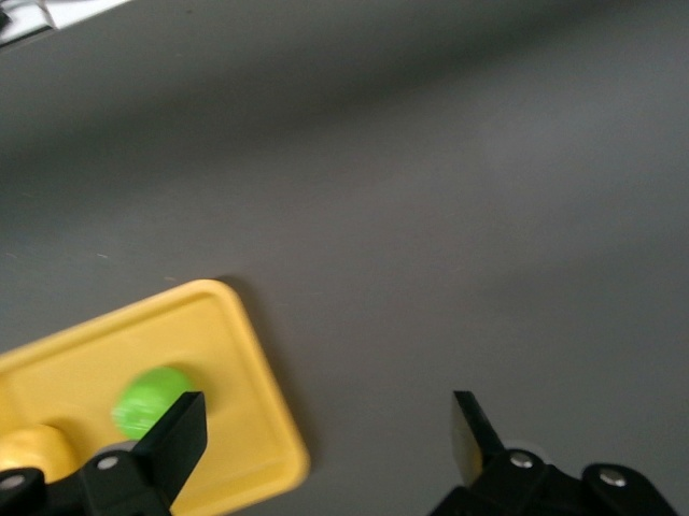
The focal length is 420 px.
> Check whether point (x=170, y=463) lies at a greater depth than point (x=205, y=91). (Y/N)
N
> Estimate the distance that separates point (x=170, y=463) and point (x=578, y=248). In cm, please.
48.9 centimetres
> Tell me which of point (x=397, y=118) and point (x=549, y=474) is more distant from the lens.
point (x=397, y=118)
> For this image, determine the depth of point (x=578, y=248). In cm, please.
48.3 centimetres
